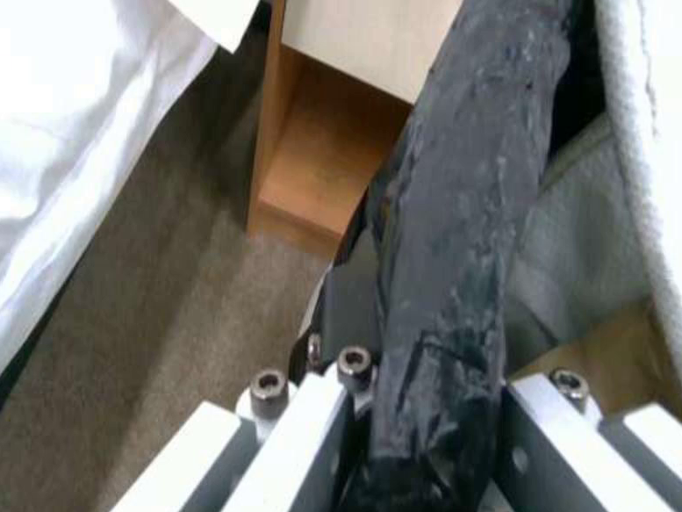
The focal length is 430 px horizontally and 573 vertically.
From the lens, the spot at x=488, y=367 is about 79 millimeters away.
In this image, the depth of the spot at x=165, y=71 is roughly 265 millimeters.
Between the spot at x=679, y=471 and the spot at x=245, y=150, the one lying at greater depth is the spot at x=245, y=150.
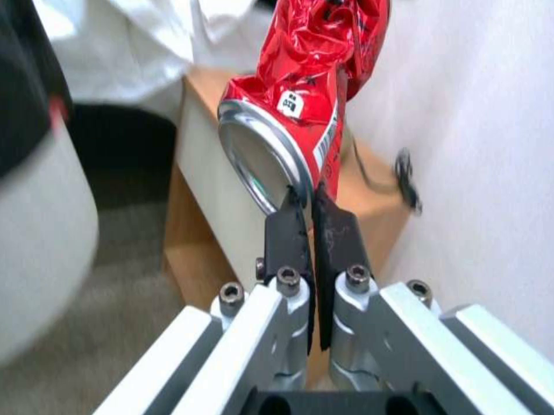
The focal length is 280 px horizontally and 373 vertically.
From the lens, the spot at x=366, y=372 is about 94 millimeters away.
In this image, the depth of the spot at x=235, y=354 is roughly 66 millimeters.
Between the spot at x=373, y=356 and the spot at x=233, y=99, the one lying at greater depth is the spot at x=233, y=99.
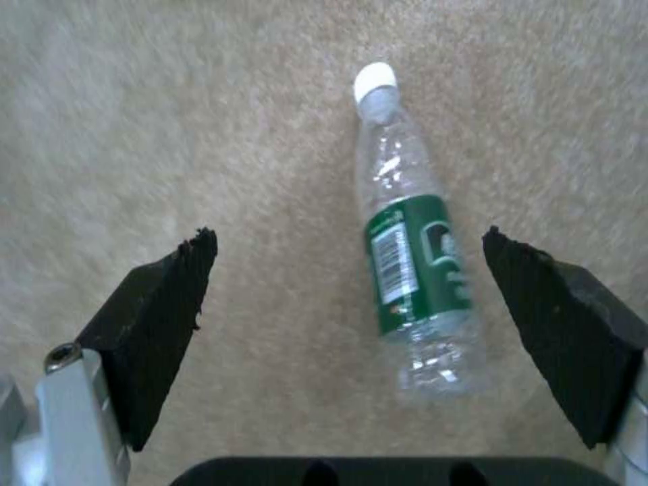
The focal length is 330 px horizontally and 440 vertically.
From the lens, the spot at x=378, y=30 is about 292 millimeters away.
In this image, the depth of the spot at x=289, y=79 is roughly 291 millimeters.
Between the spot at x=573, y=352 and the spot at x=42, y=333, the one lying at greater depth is the spot at x=42, y=333.
